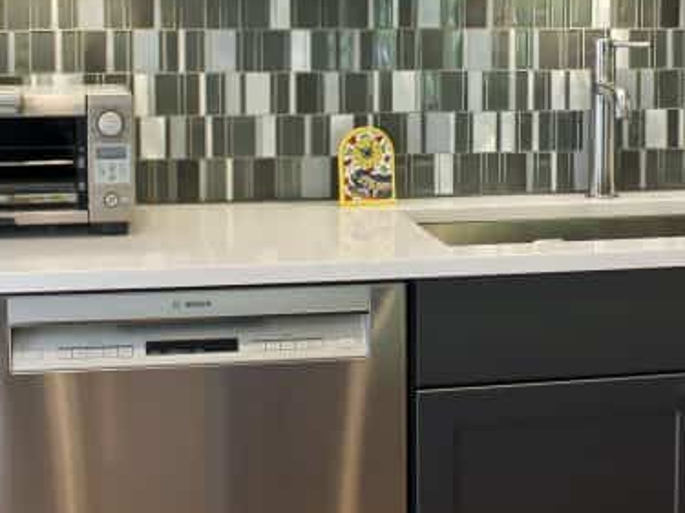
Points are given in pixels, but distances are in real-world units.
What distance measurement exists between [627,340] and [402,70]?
788 millimetres

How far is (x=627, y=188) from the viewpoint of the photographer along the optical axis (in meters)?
2.95

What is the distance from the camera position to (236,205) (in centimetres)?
280

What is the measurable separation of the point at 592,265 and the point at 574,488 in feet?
1.15

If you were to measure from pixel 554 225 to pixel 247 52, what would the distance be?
25.8 inches

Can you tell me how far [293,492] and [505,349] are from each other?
0.37 m

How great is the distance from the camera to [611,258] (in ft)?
7.46

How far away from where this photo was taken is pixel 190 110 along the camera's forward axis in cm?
279

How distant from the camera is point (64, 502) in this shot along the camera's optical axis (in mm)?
2203

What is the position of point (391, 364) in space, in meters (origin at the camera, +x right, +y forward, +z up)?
(0.07, 2.24, -0.16)

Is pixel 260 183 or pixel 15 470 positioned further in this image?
pixel 260 183

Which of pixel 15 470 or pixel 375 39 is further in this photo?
pixel 375 39

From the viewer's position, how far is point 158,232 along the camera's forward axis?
2.51 meters

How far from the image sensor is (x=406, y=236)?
2437 mm

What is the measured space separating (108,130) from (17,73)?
393mm

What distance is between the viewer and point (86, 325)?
7.17 ft

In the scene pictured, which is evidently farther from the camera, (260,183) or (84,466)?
(260,183)

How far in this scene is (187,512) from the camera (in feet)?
7.30

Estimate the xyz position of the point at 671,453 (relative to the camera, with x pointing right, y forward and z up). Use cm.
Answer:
(52, 235, -31)

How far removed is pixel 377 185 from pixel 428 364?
627 mm

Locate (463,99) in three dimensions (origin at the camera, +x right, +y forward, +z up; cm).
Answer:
(23, 286, 30)
